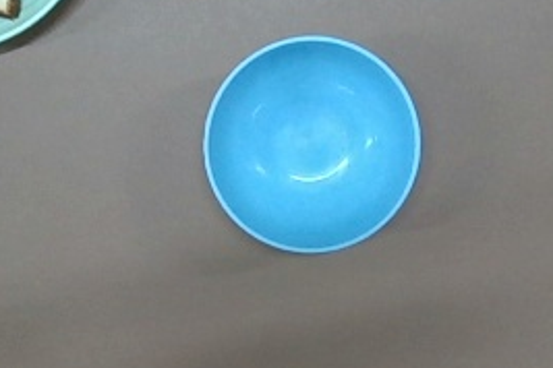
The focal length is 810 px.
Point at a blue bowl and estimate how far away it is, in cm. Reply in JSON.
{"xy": [313, 131], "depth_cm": 54.0}
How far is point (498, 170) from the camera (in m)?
0.561
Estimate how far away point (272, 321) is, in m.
0.579
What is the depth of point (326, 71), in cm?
52.0
